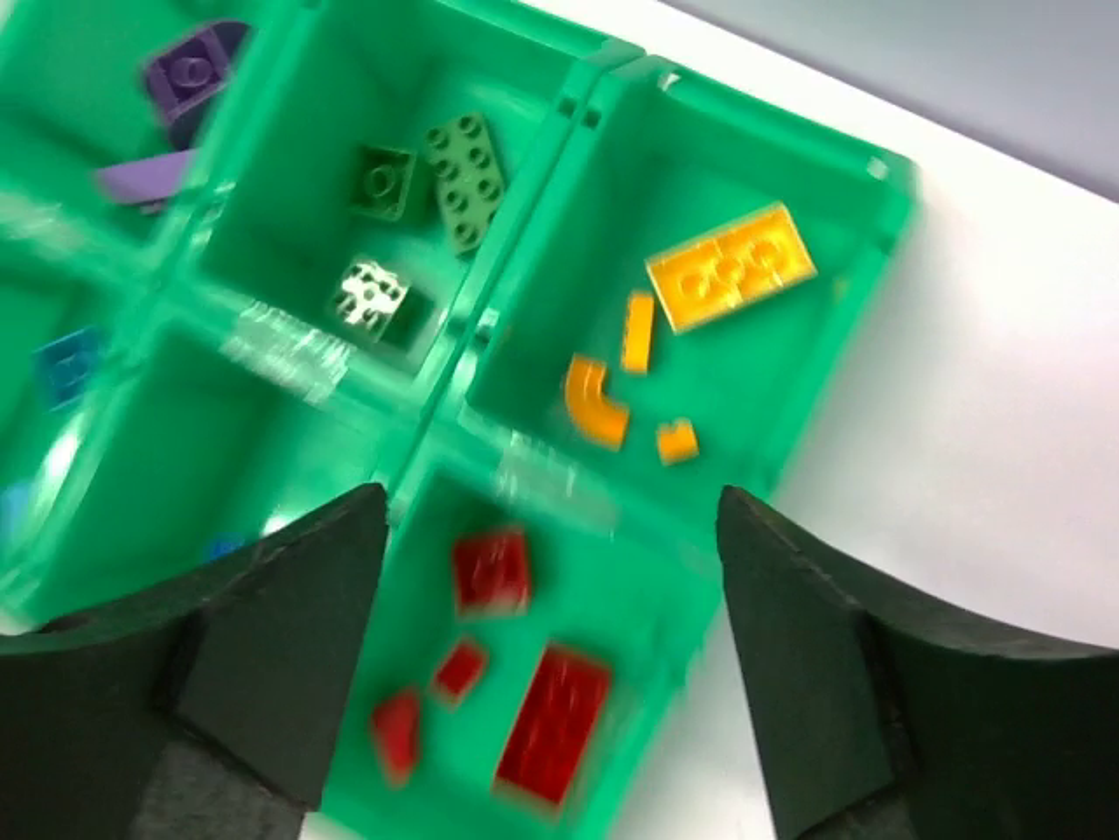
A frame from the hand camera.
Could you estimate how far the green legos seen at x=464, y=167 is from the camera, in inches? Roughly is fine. Depth: 13 inches.
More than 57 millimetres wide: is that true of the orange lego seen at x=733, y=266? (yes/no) no
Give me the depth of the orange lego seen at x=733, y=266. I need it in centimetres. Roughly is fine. I'd estimate 29 centimetres.
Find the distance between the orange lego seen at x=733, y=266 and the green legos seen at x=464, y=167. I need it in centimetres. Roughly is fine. I get 13 centimetres.
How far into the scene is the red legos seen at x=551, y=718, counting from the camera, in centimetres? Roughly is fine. It's roughly 29 centimetres from the lens.
